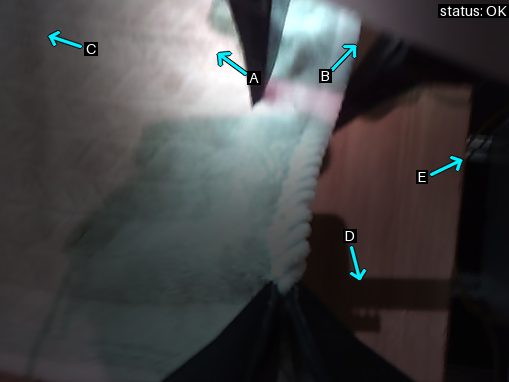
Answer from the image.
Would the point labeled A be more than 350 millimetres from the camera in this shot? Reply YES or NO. NO
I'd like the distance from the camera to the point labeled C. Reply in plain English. Looks like 264 millimetres.
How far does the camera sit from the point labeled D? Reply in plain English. About 221 millimetres.
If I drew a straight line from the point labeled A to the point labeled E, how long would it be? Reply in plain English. About 131 millimetres apart.
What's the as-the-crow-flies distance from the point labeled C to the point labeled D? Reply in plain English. Straight line: 212 millimetres.
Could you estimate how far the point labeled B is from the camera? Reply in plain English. The point labeled B sits about 208 millimetres away.
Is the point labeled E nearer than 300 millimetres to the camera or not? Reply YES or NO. YES
